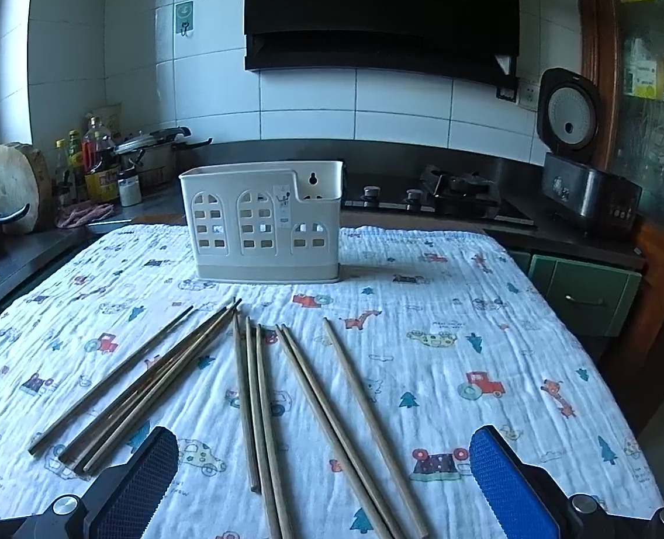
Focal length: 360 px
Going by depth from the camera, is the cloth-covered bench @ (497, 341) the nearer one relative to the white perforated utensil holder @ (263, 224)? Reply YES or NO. YES
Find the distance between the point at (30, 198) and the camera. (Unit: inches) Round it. About 29 inches
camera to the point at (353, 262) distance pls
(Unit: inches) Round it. About 20 inches
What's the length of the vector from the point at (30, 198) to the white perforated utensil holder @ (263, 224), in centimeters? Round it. About 82 centimeters
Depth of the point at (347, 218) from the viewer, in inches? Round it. About 29 inches
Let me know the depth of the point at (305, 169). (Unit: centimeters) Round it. About 45 centimeters
